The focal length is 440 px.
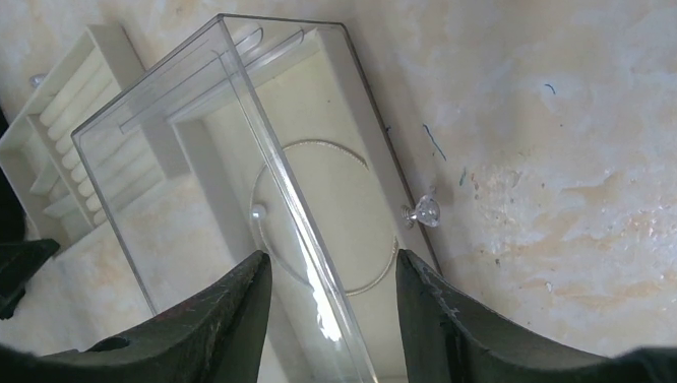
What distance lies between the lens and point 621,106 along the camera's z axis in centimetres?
20.3

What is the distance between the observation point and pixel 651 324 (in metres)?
0.222

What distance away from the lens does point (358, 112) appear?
0.251m

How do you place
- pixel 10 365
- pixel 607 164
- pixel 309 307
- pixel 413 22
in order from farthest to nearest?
pixel 309 307 → pixel 413 22 → pixel 607 164 → pixel 10 365

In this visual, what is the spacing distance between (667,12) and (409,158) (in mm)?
139

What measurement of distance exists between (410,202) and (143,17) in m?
0.249

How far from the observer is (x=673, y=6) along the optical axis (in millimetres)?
184

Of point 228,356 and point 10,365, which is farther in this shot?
point 228,356

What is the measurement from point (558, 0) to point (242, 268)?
0.189m

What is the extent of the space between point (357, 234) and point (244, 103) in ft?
0.462

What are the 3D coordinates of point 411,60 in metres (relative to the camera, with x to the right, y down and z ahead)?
(0.041, -0.073, 0.246)

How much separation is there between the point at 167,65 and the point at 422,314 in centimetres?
15.9

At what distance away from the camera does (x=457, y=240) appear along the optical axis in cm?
26.2

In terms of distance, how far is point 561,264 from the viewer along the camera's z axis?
0.236m

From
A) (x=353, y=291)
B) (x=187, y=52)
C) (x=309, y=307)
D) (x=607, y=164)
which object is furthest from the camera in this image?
(x=309, y=307)

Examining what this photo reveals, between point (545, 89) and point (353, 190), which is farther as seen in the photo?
point (353, 190)

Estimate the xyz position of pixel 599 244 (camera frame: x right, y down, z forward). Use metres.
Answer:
(0.136, 0.027, 0.224)

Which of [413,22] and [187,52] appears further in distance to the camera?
[413,22]

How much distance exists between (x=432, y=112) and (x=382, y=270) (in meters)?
0.110

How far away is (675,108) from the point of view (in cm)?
19.3

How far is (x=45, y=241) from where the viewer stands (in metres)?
0.448

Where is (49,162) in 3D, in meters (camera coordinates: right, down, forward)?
(-0.293, -0.030, 0.446)

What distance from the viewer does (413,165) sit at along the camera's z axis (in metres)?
0.264
